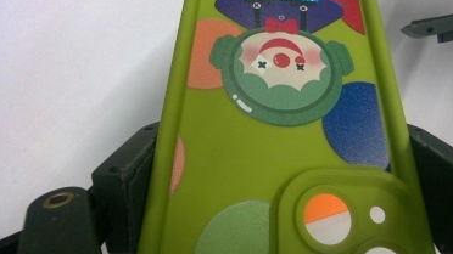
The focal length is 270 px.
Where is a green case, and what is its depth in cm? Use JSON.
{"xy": [285, 182], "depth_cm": 6.8}
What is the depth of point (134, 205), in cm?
6.2
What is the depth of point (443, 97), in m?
0.215
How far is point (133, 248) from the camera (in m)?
0.063
